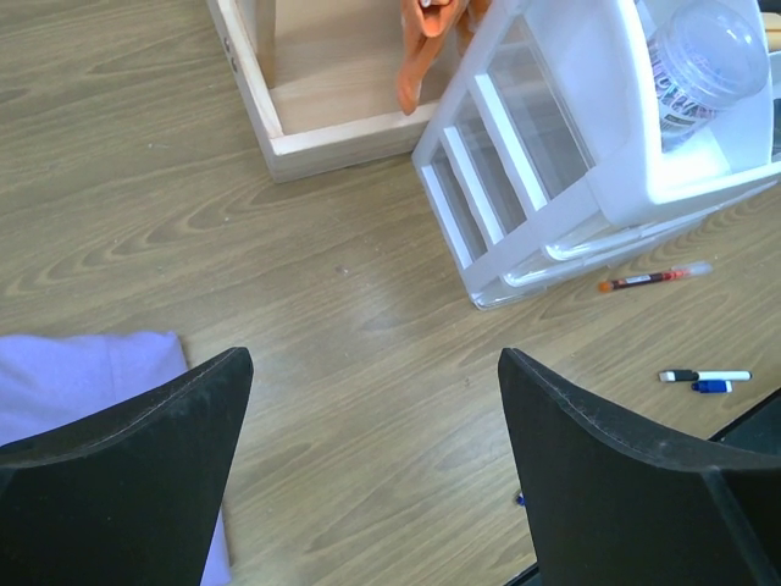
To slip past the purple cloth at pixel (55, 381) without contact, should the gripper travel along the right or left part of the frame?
right
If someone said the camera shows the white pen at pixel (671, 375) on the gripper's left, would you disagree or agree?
disagree
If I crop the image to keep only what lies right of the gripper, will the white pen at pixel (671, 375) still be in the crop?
yes
